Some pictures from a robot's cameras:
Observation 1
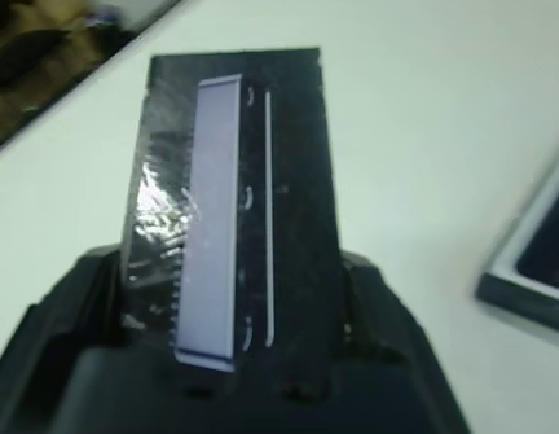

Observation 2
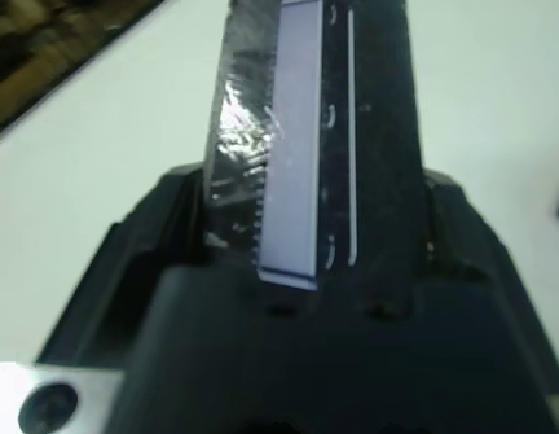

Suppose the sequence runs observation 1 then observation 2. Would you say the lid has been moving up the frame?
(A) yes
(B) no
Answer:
A
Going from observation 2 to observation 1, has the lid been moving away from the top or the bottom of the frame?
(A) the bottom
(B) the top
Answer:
B
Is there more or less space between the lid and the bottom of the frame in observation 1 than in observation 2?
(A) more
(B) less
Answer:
B
